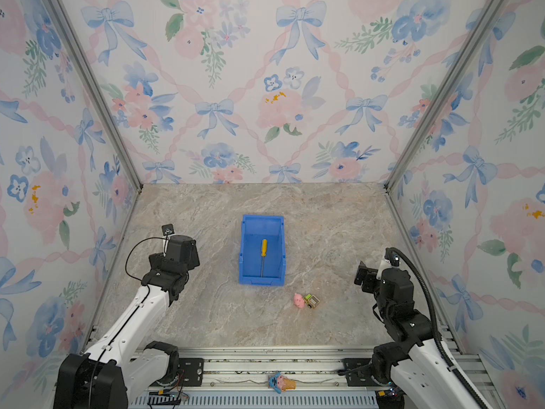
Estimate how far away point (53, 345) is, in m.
0.729
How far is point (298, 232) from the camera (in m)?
1.071
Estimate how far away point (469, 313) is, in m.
0.815
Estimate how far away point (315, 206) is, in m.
1.152
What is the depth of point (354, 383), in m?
0.736
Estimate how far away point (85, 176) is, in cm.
87.0
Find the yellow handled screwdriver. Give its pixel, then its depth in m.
(265, 244), 1.010 m
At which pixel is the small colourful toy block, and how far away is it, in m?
(311, 301), 0.852 m
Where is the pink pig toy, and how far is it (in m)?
(298, 300), 0.861 m
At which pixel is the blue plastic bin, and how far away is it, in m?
(254, 269), 0.952 m
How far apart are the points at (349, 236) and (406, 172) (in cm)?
39.9
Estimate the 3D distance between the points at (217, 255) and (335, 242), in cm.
46.3
